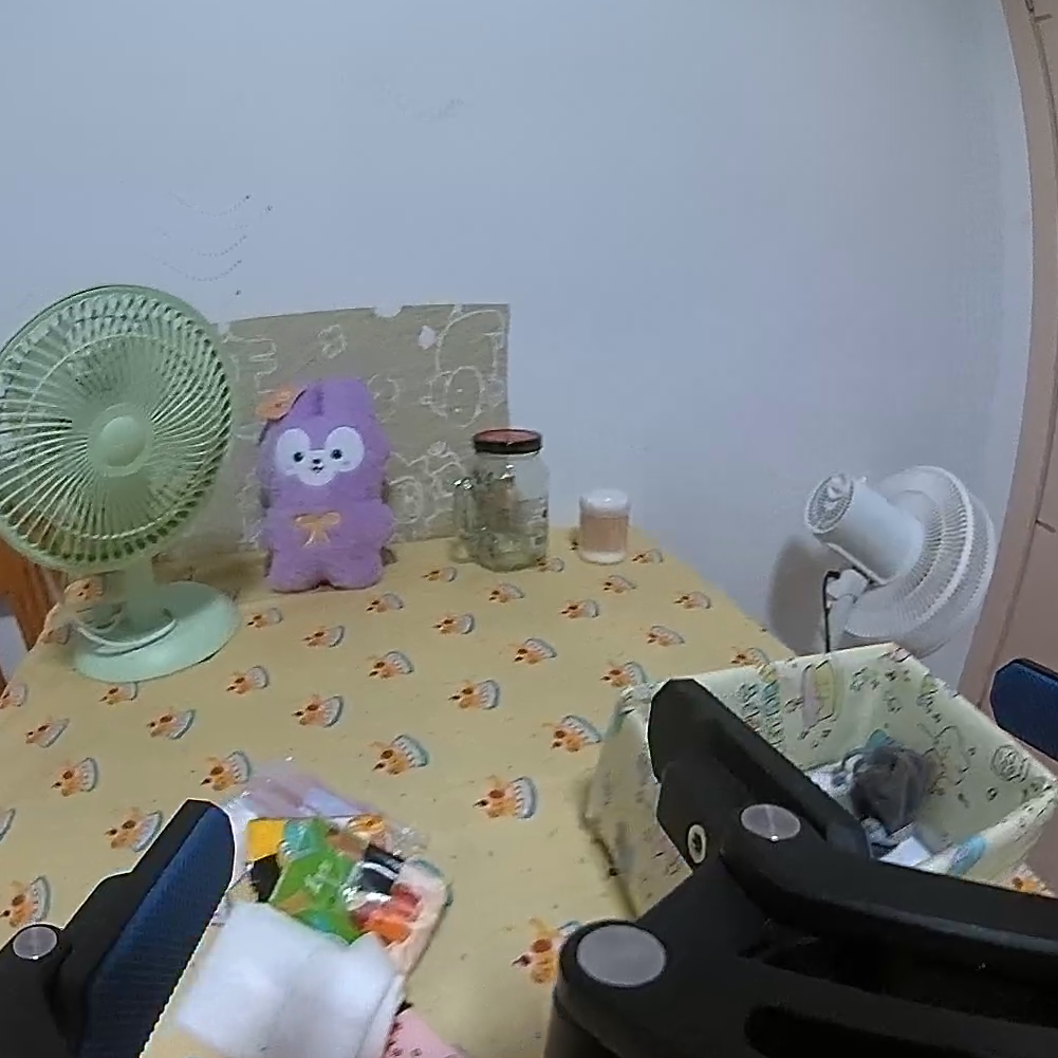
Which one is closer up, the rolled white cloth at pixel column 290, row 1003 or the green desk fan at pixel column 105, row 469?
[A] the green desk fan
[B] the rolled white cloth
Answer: B
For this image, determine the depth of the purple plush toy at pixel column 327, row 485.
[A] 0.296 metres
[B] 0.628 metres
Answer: B
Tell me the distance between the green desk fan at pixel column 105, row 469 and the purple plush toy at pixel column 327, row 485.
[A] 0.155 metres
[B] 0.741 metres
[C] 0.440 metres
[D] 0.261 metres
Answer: D
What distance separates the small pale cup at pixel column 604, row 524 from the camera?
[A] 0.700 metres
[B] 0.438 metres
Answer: A
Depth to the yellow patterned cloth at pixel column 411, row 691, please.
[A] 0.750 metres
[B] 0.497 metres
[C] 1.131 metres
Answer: B
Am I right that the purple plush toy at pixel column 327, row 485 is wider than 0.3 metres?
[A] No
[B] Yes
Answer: A
